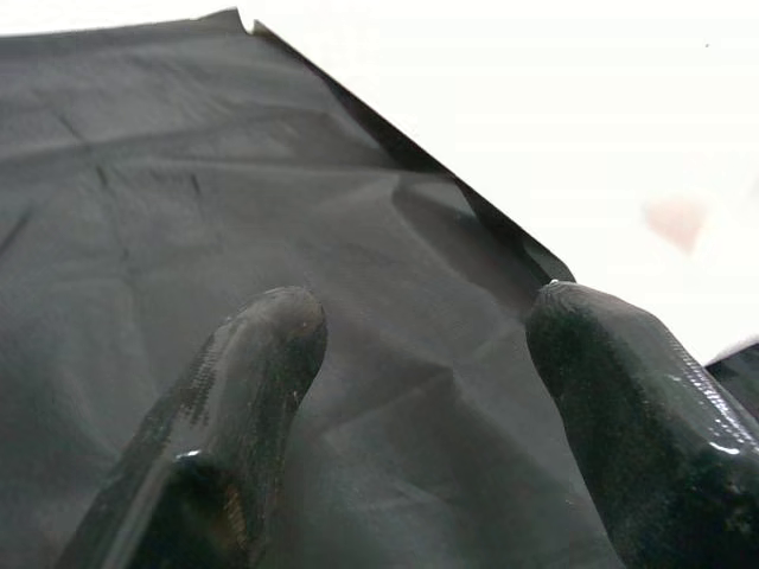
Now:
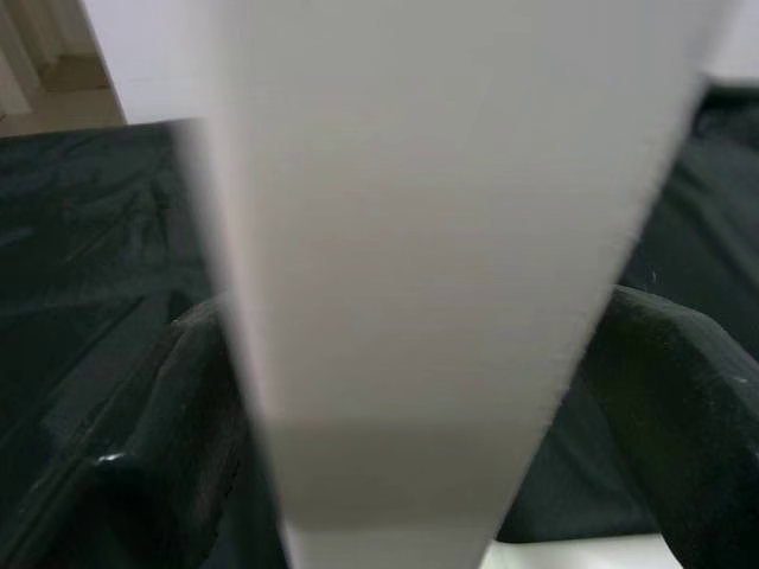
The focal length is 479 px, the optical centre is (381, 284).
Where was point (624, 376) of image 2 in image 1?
on the gripper
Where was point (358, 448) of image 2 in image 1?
out of view
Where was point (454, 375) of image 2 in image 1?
out of view
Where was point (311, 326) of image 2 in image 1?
out of view
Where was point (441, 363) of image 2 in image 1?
out of view
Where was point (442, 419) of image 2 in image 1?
out of view
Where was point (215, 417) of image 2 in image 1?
on the gripper
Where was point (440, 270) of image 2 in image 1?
out of view
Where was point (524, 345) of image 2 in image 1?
out of view
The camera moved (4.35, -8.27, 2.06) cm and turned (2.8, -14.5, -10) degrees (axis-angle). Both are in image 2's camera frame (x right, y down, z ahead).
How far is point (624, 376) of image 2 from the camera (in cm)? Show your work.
In image 1: it moves with the camera, so can't triangulate
Estimated depth ≈ 7.5 cm
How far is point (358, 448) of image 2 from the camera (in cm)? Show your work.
In image 1: out of view, so can't triangulate
Estimated depth ≈ 6.8 cm
